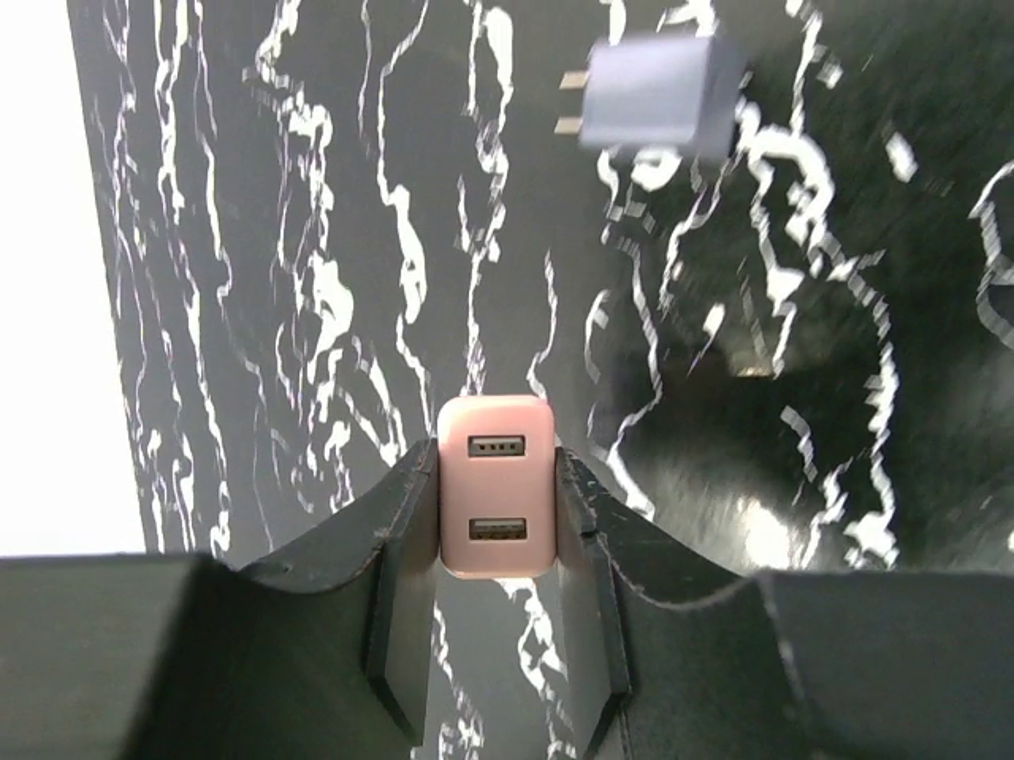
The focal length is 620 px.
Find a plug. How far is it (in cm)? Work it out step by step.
Position in the image: (495, 439)
Endpoints: (496, 396), (496, 577)
Span in pixels = 577 - 396 = 181 px
Actual span ≈ 3.9 cm
Depth = focal length * actual span / span in pixels = 620 * 3.9 / 181 = 13.4 cm
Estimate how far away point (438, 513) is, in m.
0.098
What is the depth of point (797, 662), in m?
0.031
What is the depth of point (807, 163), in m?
0.161
